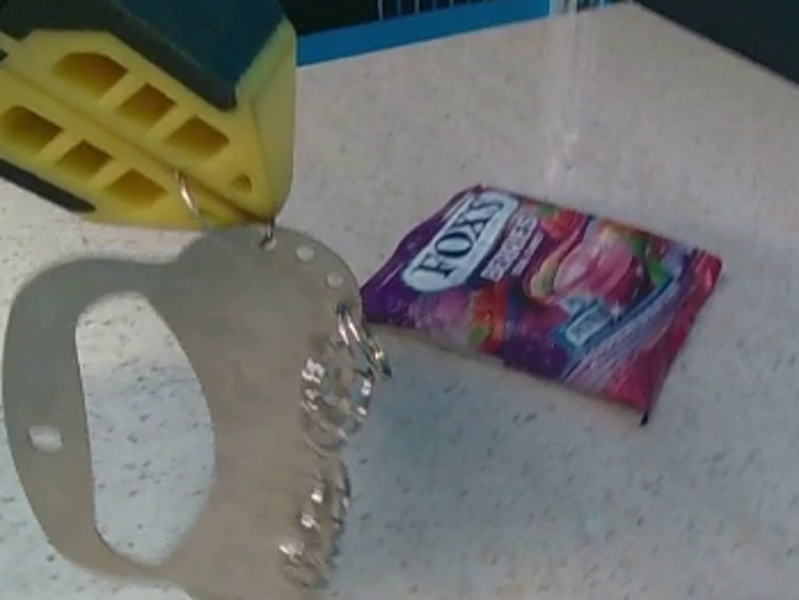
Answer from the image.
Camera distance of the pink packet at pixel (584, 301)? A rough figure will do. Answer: Around 43 cm.
